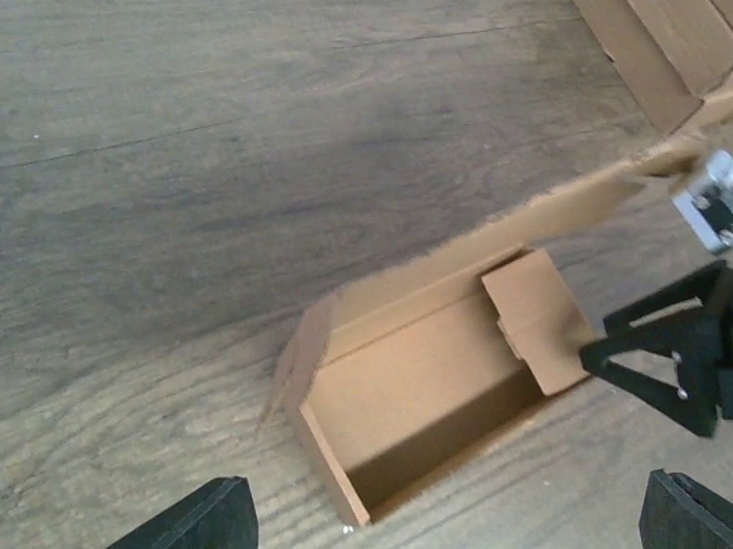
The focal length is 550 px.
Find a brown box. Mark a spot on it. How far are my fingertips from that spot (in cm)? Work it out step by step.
Where the fingertips would meet: at (450, 507), depth: about 9.5 cm
Brown box: at (665, 99), depth: about 50.9 cm
Forward = object depth - fingertip depth = 50.9 - 9.5 = 41.4 cm
Right of the fingertips: about 20.5 cm
Down from the fingertips: about -23.2 cm
Total distance = sqrt(forward^2 + right^2 + down^2) = sqrt(41.4^2 + 20.5^2 + (-23.2)^2) = 51.7 cm
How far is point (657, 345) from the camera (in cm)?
27.7
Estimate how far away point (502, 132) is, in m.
0.46
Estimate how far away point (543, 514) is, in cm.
35.5
